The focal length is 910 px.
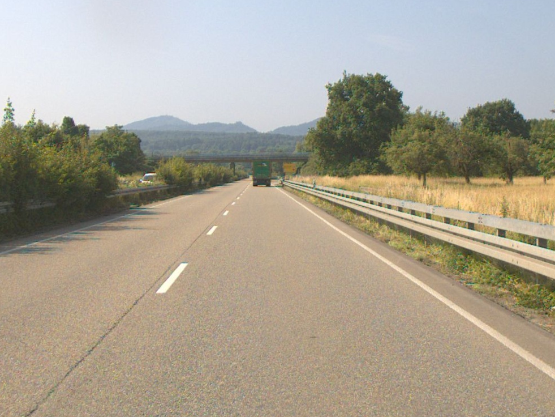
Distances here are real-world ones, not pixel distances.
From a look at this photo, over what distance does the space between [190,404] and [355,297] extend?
5.78 m

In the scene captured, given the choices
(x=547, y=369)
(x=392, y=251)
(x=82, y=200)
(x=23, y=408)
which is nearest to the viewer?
(x=23, y=408)

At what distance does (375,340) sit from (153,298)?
371 centimetres

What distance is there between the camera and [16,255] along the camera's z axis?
1706 centimetres

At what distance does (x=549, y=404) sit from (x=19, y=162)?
70.9ft

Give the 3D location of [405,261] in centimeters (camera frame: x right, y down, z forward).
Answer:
(234, 92, 1674)

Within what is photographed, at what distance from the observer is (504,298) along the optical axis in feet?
39.7

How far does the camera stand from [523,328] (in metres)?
9.39

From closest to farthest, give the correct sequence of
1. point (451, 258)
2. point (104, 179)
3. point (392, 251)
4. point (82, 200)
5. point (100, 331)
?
point (100, 331) < point (451, 258) < point (392, 251) < point (82, 200) < point (104, 179)

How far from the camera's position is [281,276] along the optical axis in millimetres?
14002

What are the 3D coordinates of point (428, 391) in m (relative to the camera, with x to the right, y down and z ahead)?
(1.10, 1.27, 6.71)

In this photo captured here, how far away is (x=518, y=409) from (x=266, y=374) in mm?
1952

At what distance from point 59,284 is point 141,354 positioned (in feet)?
17.4

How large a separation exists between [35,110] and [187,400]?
22819 millimetres

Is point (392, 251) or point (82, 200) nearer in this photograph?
point (392, 251)

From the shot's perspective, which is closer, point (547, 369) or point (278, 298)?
point (547, 369)

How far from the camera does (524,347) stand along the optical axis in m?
8.43

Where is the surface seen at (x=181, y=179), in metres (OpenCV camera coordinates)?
(-7.88, -2.23, 75.30)

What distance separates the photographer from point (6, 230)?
24.7 metres

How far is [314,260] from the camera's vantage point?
16.9m

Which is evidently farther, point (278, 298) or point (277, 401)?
point (278, 298)

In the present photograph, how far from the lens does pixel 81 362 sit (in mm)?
7541

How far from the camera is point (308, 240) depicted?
71.7 ft
